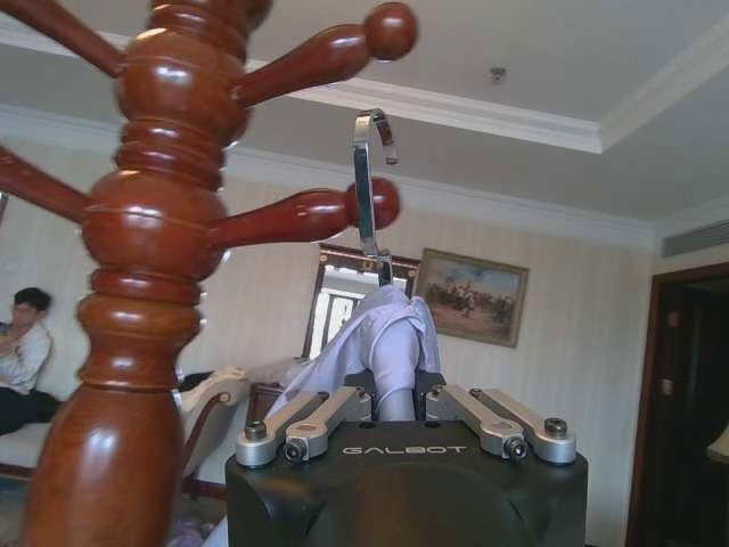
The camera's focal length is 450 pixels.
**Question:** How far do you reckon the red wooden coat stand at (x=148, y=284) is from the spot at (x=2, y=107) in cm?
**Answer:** 421 cm

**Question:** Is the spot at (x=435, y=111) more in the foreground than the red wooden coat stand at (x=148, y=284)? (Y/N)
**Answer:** N

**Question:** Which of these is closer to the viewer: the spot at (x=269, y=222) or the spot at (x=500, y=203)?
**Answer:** the spot at (x=269, y=222)

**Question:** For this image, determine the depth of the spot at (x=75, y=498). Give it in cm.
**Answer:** 23 cm

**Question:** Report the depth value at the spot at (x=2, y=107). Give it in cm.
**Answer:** 332 cm

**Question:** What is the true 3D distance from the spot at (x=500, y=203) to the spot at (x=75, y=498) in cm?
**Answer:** 352 cm

